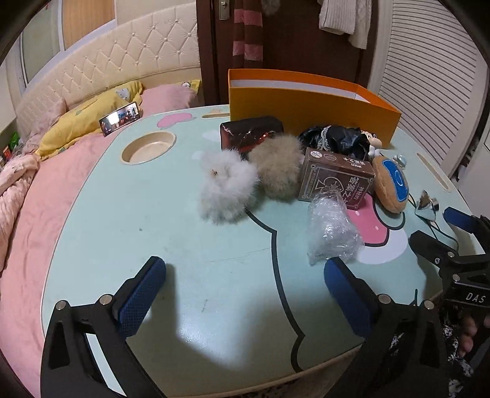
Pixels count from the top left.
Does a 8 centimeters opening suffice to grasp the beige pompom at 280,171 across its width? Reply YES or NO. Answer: YES
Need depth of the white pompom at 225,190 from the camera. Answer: 12.7 centimeters
